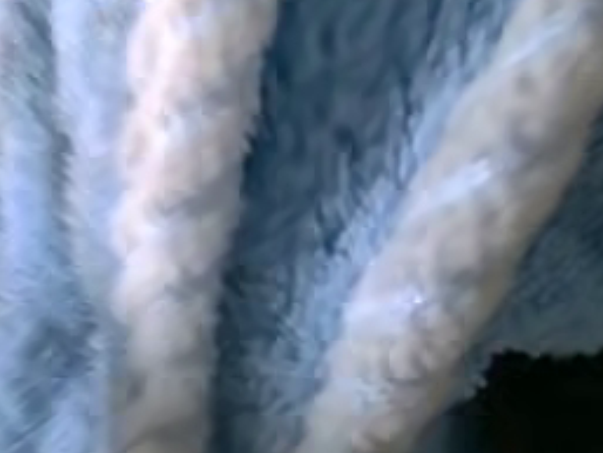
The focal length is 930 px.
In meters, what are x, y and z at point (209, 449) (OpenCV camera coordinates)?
(-0.007, 0.016, 0.067)

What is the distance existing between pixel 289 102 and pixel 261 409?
21 millimetres

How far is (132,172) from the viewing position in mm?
67

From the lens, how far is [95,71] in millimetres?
73

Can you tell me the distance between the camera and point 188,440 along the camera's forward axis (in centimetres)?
6.4

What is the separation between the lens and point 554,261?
0.066m

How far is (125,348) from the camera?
0.066 metres

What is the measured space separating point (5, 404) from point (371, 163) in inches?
1.85

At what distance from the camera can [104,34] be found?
0.071 meters

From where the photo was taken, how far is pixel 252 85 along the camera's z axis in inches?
2.44

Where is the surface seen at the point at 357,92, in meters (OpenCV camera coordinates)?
(0.003, -0.009, 0.063)

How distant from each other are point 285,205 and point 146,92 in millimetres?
13

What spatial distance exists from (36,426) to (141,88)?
3.5 cm

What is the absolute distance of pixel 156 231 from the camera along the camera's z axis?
64mm

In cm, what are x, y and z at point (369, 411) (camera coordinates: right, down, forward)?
(0.4, 1.2, 6.0)

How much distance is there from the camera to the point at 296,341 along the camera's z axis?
6.3cm
